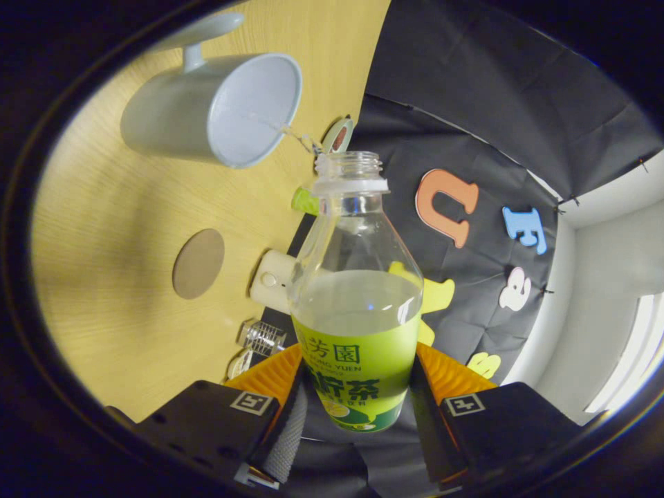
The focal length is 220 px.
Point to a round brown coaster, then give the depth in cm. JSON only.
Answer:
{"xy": [198, 263], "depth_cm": 27.0}

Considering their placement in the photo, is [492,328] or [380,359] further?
[492,328]

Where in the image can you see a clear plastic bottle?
(355,290)

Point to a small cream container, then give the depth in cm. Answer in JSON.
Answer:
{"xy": [271, 280], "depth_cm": 44.6}

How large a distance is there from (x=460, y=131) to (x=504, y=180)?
35.1 cm

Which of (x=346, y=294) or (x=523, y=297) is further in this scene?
(x=523, y=297)

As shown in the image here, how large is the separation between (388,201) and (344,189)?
714mm

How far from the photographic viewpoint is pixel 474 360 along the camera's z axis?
2.495 ft

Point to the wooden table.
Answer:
(116,228)

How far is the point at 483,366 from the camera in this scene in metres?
0.763

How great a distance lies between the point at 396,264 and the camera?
0.085 metres

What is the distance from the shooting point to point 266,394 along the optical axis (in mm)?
74

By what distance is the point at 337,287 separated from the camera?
3.26 inches

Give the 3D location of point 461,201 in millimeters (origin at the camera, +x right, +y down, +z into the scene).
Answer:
(520, -228, 778)

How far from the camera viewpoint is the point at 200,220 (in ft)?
0.836

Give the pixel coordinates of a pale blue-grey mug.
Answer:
(219, 111)

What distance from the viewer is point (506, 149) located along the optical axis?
733 millimetres

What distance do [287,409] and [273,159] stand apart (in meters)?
0.399

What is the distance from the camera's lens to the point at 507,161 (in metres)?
0.779

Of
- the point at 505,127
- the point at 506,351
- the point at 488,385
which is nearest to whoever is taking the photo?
the point at 488,385

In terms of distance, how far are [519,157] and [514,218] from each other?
38.5 centimetres

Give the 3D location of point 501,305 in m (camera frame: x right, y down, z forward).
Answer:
(0.774, 0.303, 0.782)
